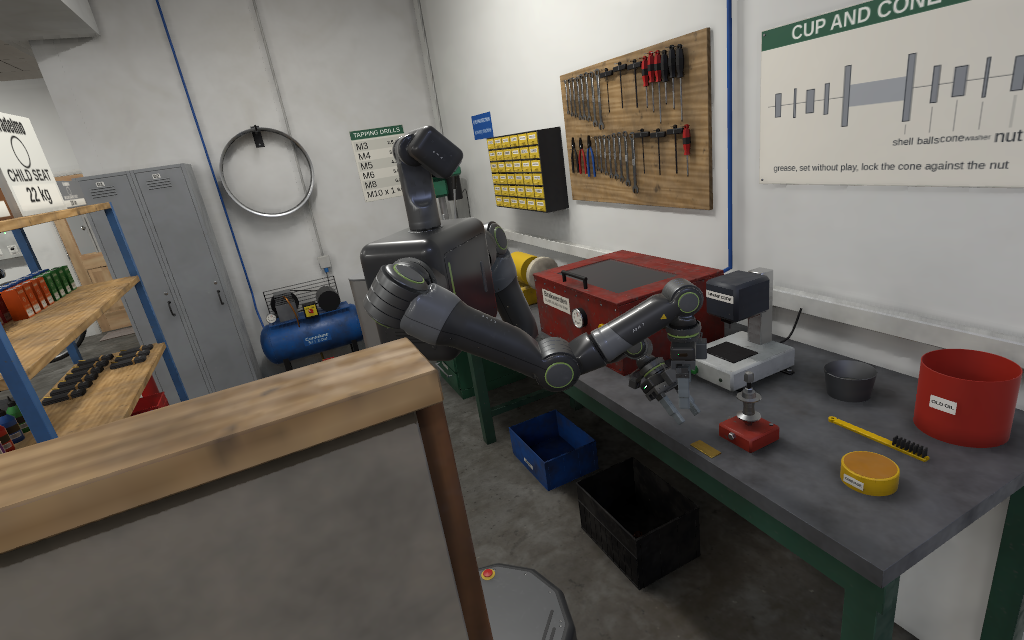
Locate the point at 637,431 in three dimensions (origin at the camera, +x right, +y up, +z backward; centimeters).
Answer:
(36.0, -32.0, -149.0)

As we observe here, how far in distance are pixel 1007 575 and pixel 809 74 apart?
1.388 m

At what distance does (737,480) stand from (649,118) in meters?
1.469

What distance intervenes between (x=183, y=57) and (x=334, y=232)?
1512mm

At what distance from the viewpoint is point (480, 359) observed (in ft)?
9.386

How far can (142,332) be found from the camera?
3.451 metres

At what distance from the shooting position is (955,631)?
4.979ft

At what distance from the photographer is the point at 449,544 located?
1.729 feet

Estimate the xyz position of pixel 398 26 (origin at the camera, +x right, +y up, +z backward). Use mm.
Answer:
(-893, 2309, -4079)

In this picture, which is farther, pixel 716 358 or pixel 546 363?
pixel 716 358

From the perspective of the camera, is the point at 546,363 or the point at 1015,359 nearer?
the point at 546,363

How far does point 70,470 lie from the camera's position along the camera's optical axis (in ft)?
1.145

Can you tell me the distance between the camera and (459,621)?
0.531 metres

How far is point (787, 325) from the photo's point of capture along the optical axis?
1756mm

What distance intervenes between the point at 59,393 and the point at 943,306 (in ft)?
10.622

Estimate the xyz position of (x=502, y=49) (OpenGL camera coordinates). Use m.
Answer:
(-0.055, 1.567, -3.005)

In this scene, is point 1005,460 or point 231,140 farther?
point 231,140

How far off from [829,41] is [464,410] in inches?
107.40

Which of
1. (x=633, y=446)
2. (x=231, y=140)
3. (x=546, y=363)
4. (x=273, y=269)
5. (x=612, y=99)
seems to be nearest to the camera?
(x=546, y=363)

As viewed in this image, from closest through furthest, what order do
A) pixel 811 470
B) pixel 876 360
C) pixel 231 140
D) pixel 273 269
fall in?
pixel 811 470 → pixel 876 360 → pixel 231 140 → pixel 273 269

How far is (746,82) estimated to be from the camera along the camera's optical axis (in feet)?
5.409

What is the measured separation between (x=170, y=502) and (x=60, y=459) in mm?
77

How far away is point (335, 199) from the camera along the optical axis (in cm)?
418.8
